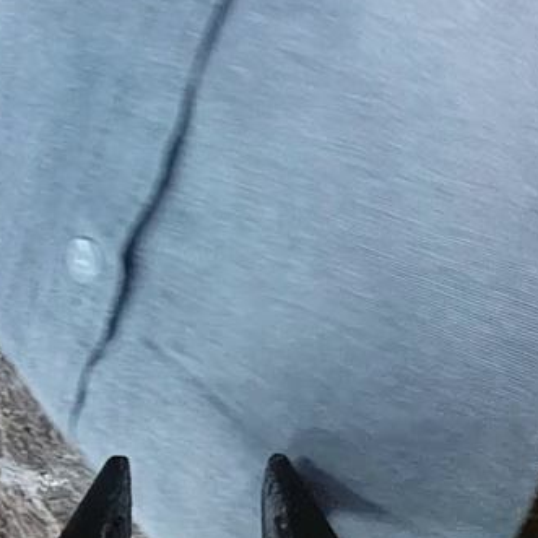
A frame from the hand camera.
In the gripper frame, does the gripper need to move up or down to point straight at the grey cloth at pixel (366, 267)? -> For pointing at the grey cloth at pixel (366, 267), the required vertical shift in the tool frame is up.
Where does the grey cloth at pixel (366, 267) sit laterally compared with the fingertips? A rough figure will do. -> Roughly 3 cm to the right for the grey cloth at pixel (366, 267).
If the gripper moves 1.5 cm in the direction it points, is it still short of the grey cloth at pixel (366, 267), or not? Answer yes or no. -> Yes
